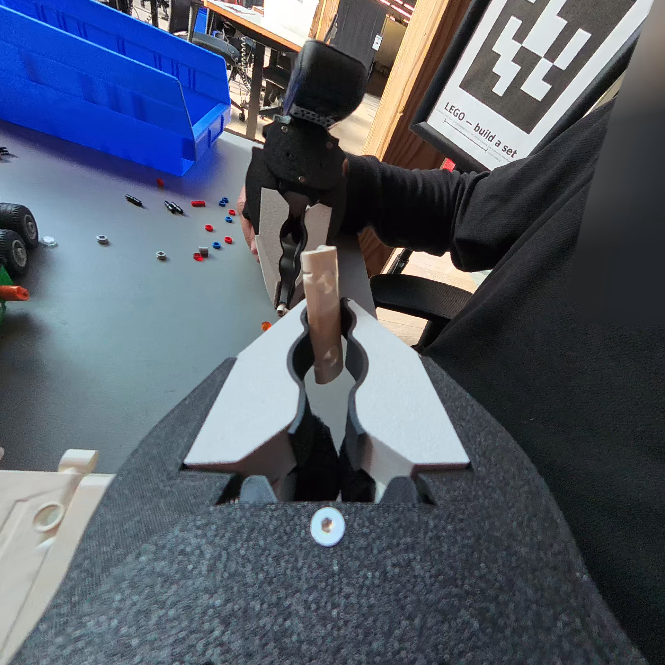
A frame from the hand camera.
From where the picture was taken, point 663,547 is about 0.163 m away.
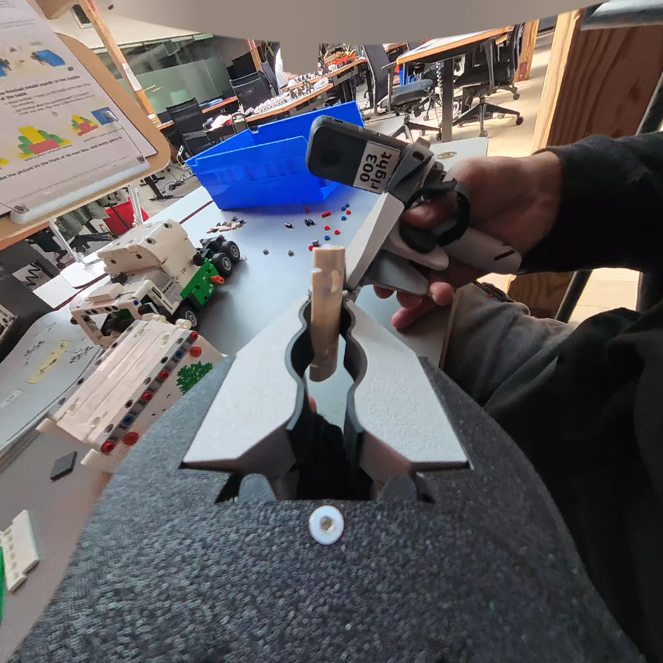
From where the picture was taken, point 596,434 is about 0.194 m away.
